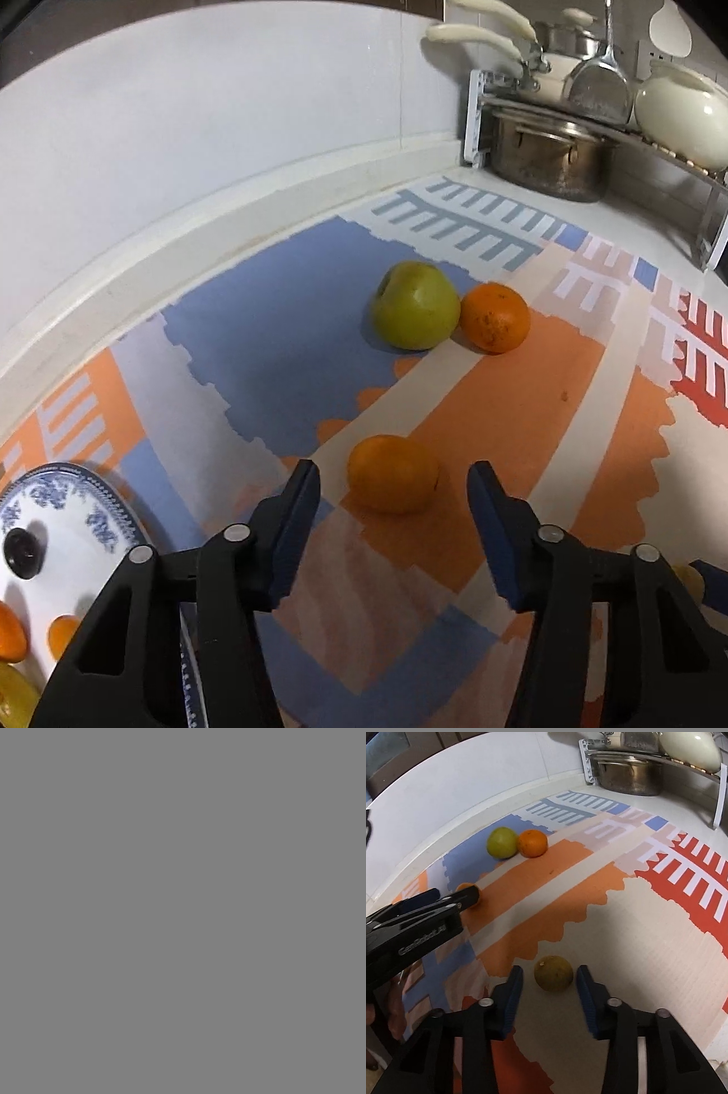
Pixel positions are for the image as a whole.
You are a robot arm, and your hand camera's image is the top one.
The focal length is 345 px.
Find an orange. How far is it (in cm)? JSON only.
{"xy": [392, 473], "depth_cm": 12.1}
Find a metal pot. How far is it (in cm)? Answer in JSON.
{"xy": [551, 154], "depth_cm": 34.2}
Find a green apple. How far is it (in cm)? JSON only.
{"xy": [415, 306], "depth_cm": 16.4}
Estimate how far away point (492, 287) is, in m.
0.18
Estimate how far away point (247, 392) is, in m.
0.17
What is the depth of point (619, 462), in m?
0.14
